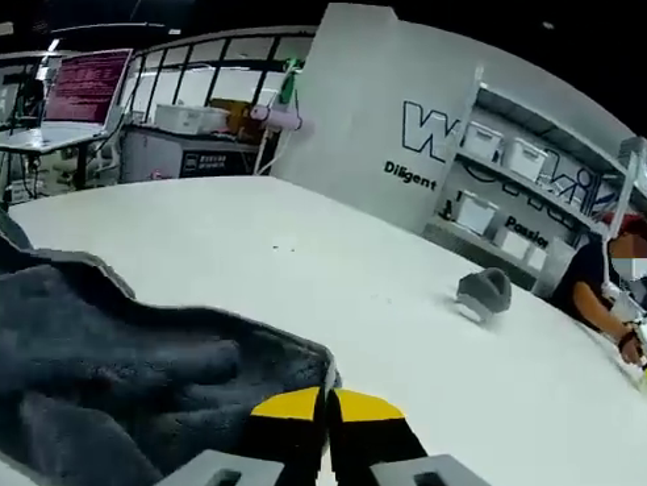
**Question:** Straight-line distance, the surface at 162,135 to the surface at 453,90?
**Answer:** 2.59 metres

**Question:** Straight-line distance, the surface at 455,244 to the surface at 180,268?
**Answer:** 2.35 metres

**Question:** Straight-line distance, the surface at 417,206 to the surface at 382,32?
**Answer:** 1.83 metres

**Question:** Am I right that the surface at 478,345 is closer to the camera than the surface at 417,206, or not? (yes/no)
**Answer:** yes

